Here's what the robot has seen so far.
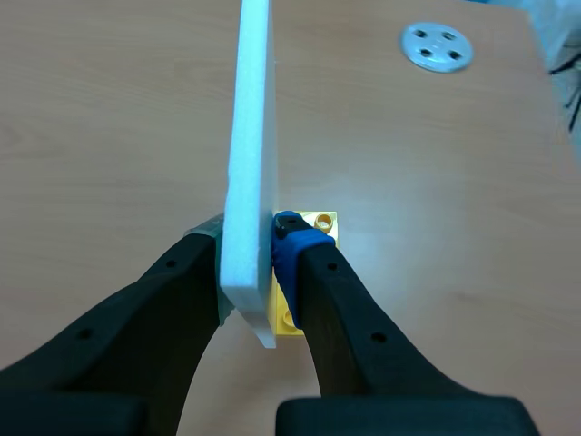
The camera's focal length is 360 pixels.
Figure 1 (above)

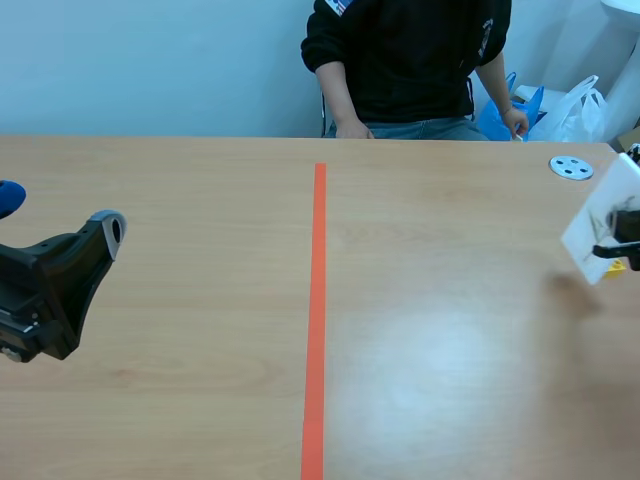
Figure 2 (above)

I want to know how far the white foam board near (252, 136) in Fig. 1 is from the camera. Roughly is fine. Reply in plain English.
The depth of the white foam board near (252, 136) in Fig. 1 is 3 inches.
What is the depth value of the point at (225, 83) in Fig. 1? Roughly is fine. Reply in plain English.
Measured from the camera, the point at (225, 83) in Fig. 1 is 13 inches away.
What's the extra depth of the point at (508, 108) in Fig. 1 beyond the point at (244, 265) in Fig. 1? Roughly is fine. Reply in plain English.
The front-to-back separation from the point at (244, 265) in Fig. 1 back to the point at (508, 108) in Fig. 1 is 10 inches.
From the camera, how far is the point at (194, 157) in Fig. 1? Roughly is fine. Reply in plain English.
The point at (194, 157) in Fig. 1 has a depth from the camera of 11 inches.
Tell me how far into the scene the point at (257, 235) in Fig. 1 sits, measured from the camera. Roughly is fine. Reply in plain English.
The depth of the point at (257, 235) in Fig. 1 is 3 inches.
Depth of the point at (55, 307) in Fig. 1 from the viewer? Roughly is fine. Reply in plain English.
The estimated depth of the point at (55, 307) in Fig. 1 from the camera is 9 inches.
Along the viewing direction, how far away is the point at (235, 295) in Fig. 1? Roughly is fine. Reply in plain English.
The point at (235, 295) in Fig. 1 appears at a camera distance of 3 inches.
